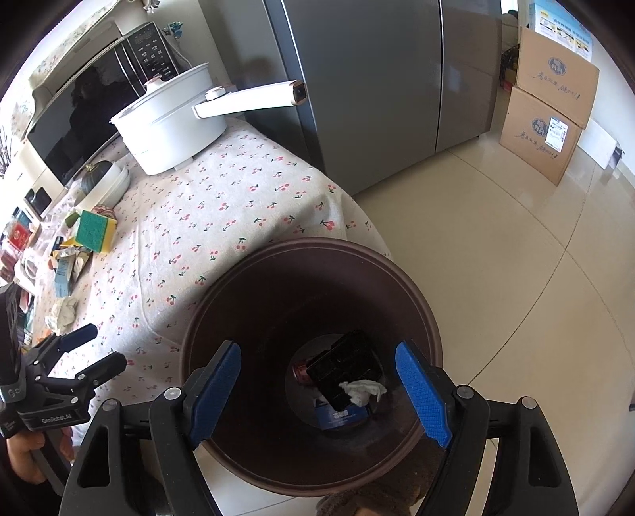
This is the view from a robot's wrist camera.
(1) What is the depth value of point <216, 472> in meters? Answer in a sentence.
Solution: The picture puts point <216, 472> at a depth of 0.385 m.
(2) What is the depth value of the brown trash bin at <421, 318> in meters? Answer in a sentence.
Solution: The picture puts the brown trash bin at <421, 318> at a depth of 0.207 m.
(3) What is the depth value of the black plastic tray at <344, 362> in meters? Answer in a sentence.
Solution: The picture puts the black plastic tray at <344, 362> at a depth of 0.400 m.
(4) What is the depth value of point <308, 261> in meters? Answer in a sentence.
Solution: The picture puts point <308, 261> at a depth of 0.279 m.
